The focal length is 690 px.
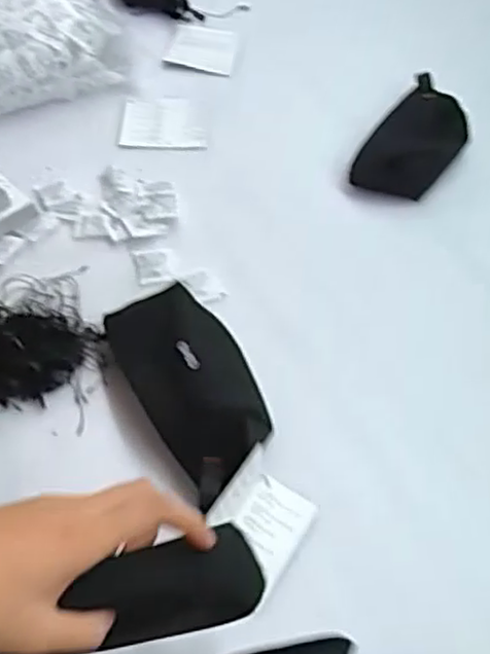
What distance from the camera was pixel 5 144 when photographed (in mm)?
788

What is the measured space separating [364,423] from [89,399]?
0.822ft

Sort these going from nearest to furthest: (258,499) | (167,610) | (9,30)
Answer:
(167,610), (258,499), (9,30)

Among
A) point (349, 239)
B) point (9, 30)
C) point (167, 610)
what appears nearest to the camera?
point (167, 610)

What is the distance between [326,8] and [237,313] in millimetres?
994

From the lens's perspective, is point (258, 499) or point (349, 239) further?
point (349, 239)

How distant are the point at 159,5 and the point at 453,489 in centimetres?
78.3

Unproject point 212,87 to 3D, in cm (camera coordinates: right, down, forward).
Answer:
(-4.3, -31.4, 89.0)

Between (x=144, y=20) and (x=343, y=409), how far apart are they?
0.661 m

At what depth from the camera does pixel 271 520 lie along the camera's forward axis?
549 mm

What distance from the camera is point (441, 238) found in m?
0.732

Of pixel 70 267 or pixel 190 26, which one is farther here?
pixel 190 26

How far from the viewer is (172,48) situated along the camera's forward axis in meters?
0.920

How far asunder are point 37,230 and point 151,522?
1.401 feet

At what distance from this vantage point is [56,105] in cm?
83.1

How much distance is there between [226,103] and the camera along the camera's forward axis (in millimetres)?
871

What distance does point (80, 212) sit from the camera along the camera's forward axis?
2.405 ft

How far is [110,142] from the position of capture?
0.813 metres

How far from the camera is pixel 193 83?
0.888 meters

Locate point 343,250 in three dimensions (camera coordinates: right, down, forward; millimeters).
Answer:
(102, -80, 707)

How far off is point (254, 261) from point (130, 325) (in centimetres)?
14.8

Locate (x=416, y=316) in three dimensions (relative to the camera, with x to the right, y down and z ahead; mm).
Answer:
(173, -11, 690)
